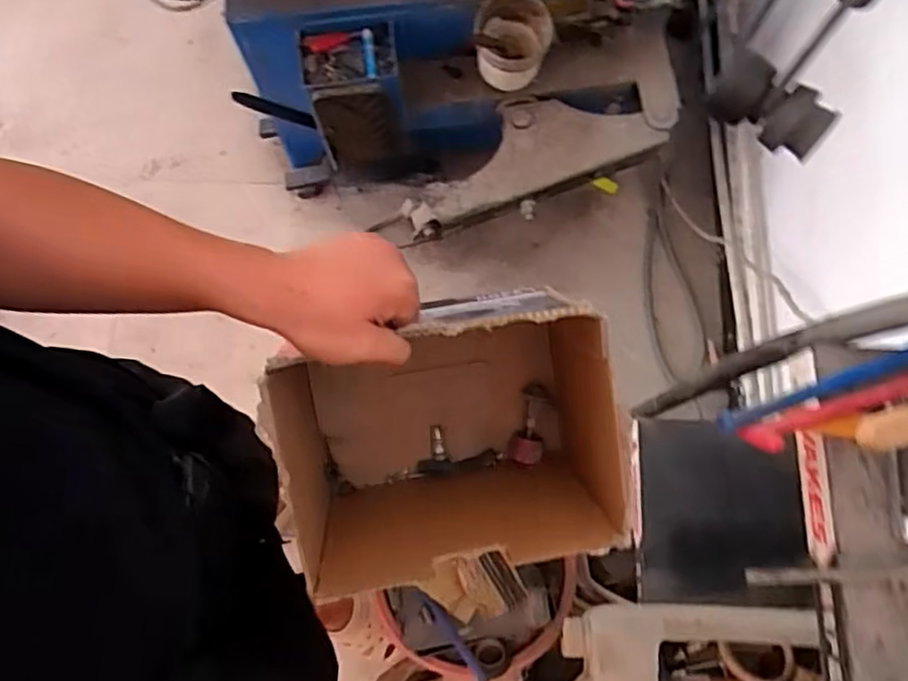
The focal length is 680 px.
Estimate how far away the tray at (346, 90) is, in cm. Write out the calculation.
Edges: (345, 29), (362, 175)
Actual span ≈ 26.1 cm
Span in pixels = sqrt((362 - 345)^2 + (175 - 29)^2) = 147 px
Distance from the camera = focal length * actual span / span in pixels = 680 * 26.1 / 147 = 120.7 cm
